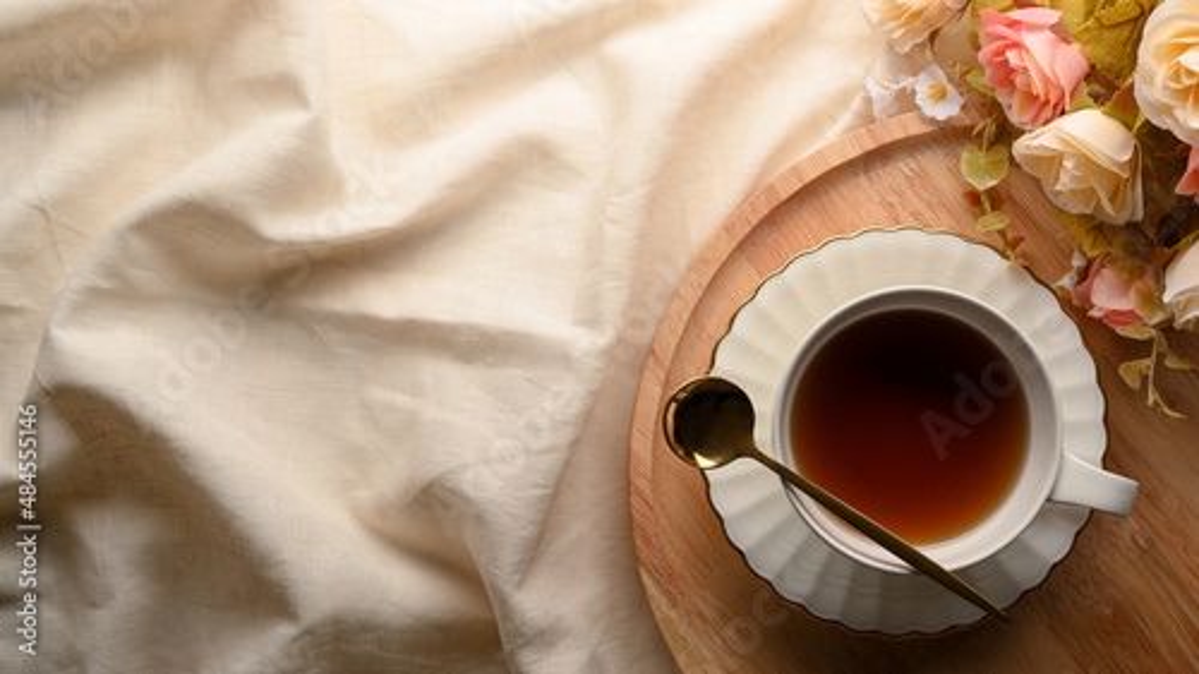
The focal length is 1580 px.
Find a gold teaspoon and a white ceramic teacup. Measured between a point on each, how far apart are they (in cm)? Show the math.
Gold teaspoon: pixel (730, 437), depth ≈ 55.2 cm
White ceramic teacup: pixel (1037, 454), depth ≈ 54.4 cm
Offset in the image plane ≈ 10.5 cm
Depth offset = 55.2 − 54.4 = 0.8 cm
Total distance = √(offset in the image plane² + depth offset²) = √(10.5² + 0.8²) = 10.5 cm
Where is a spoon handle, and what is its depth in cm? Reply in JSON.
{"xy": [883, 536], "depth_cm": 53.3}
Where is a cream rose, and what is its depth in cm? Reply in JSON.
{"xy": [1087, 166], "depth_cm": 54.4}
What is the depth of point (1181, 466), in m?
0.58
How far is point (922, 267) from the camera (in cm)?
57.6
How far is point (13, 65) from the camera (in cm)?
63.5
